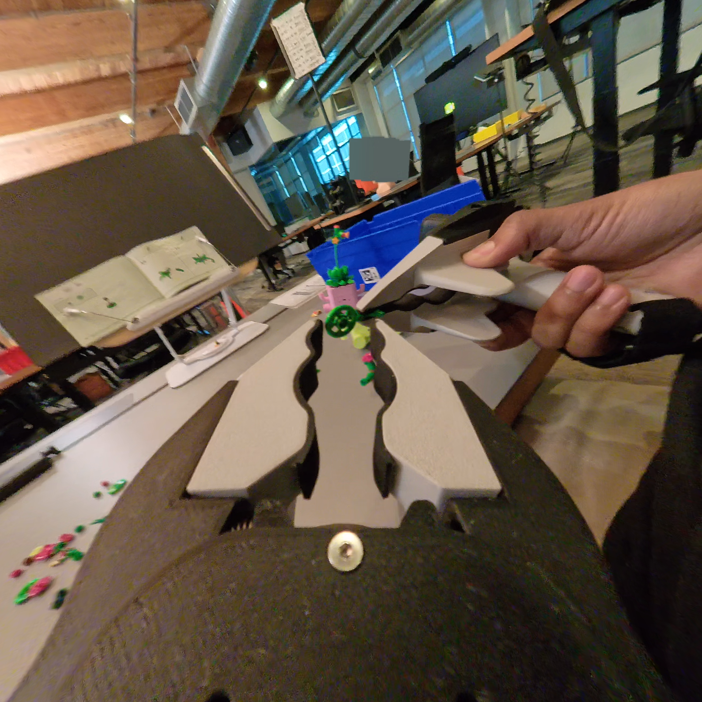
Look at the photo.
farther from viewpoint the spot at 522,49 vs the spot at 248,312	spot at 248,312
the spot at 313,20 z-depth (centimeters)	458
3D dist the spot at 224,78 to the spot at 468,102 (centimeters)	372
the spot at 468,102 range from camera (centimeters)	480
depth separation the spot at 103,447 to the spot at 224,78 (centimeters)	321
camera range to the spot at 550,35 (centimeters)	108
